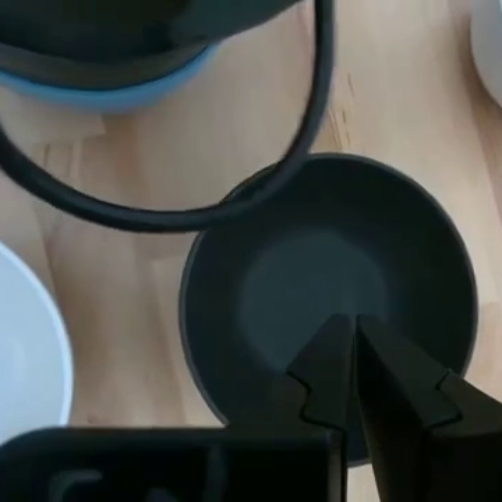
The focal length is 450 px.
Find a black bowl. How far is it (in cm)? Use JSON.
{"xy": [349, 248], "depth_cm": 27.4}
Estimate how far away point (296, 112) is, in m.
0.30
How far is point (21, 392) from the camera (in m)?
0.23
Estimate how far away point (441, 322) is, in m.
0.25
